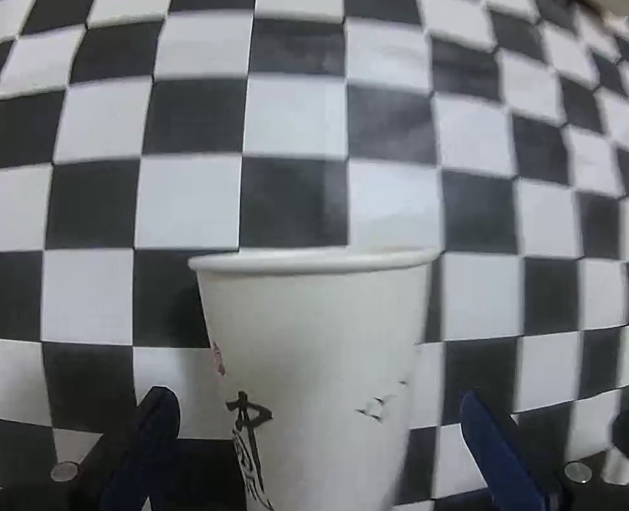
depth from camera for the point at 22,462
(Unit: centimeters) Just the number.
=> 12.3
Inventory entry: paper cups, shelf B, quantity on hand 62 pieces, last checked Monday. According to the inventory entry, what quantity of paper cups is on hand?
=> 62 pieces
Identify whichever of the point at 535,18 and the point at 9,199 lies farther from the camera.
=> point at 535,18
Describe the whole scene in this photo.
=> A white paper cup with dark, brush-like markings stands on a surface covered in a black and white checkered pattern. Two dark gripper fingers reach in from the bottom of the view, one on each side of the cup.
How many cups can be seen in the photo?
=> There is one cup.
